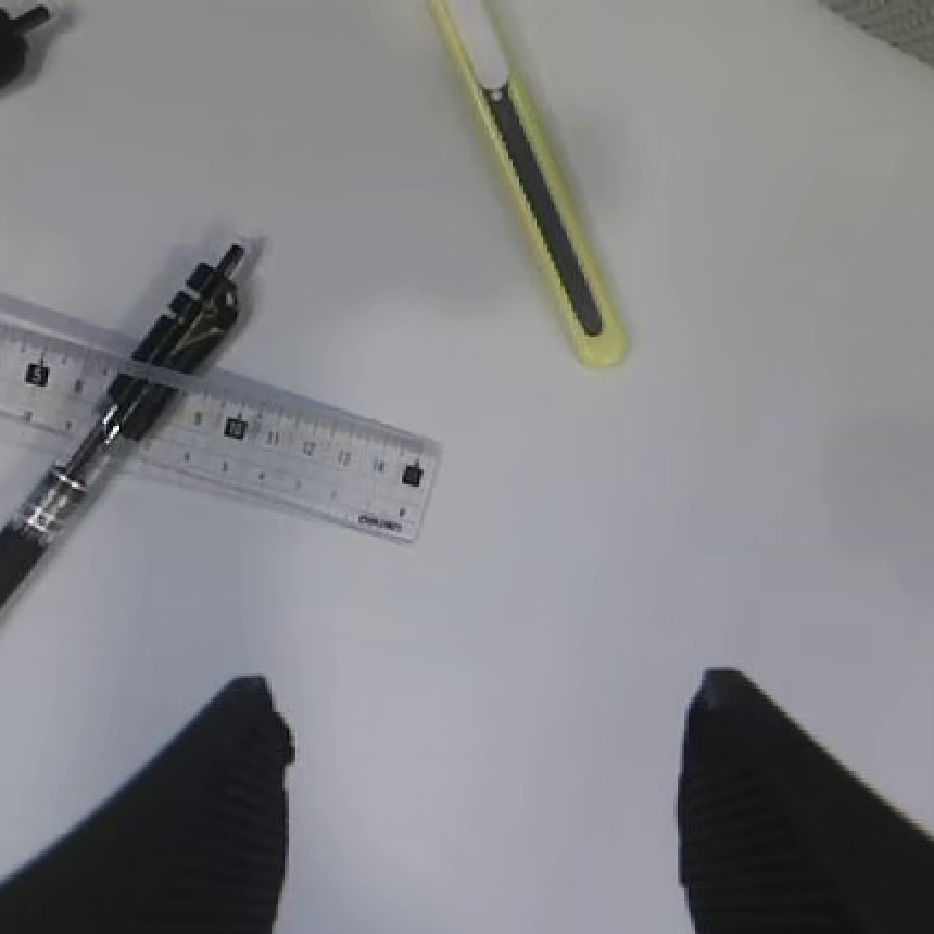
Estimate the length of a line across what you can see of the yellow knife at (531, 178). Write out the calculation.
Physical span ~ 1.6 cm
Edges: (506, 189), (558, 167)
Span in the image = sqrt((558 - 506)**2 + (189 - 167)**2) = 56 px
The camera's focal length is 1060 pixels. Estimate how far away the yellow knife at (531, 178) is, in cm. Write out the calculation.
Distance = focal length * physical span / span in the image = 1060 * 1.6 / 56 = 30.3 cm
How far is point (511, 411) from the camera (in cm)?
30.2
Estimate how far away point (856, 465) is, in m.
0.317
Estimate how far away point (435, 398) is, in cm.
29.9
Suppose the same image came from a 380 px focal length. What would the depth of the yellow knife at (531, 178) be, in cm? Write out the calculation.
Distance = focal length * physical span / span in the image = 380 * 1.6 / 56 = 10.9 cm
